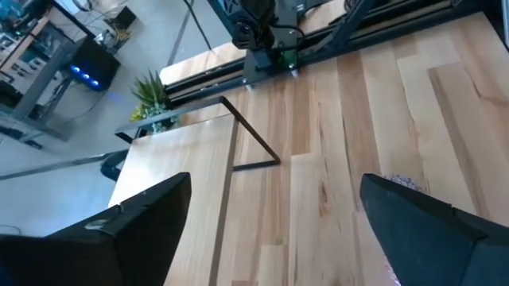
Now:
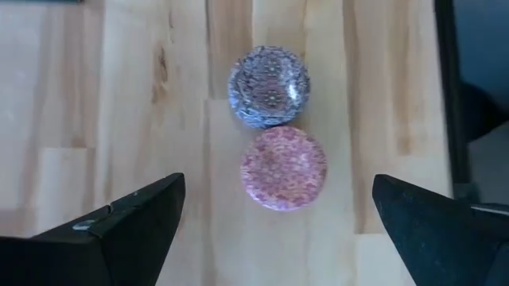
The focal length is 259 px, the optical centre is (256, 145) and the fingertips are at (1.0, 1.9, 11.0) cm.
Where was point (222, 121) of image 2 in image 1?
[364, 224]
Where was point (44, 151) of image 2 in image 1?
[261, 247]
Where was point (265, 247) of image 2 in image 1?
out of view
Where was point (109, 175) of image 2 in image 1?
[296, 261]
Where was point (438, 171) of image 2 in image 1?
out of view
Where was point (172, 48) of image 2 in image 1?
[328, 182]
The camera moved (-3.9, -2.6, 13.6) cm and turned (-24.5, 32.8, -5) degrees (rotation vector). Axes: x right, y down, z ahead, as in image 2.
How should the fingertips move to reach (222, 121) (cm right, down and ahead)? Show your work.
In image 1: (364, 224)
Lens distortion: small, but the shift is too small to rely on once the turn is undone
Depth ≈ 22.7 cm
Right of the camera = (x - centre x) × depth / focal length = (222 - 256) × 22.7 / 259 = -3.0 cm
Down from the camera = (y - centre y) × depth / focal length = (121 - 145) × 22.7 / 259 = -2.1 cm
Offset = (right, down, depth) - fingertips = (-3.0, -2.1, 22.7) - (1.0, 1.9, 11.0) = (-4.0, -4.0, 11.7) cm
Between the fingers? no
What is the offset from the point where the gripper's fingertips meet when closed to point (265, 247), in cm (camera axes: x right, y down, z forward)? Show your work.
In image 1: out of view, so can't triangulate
Depth ≈ 21.8 cm
Right of the camera = (x - centre x) × depth / focal length = (265 - 256) × 21.8 / 259 = 0.8 cm
Down from the camera = (y - centre y) × depth / focal length = (247 - 145) × 21.8 / 259 = 8.6 cm
Offset = (right, down, depth) - fingertips = (0.8, 8.6, 21.8) - (1.0, 1.9, 11.0) = (-0.2, 6.7, 10.8) cm
Between the fingers? no
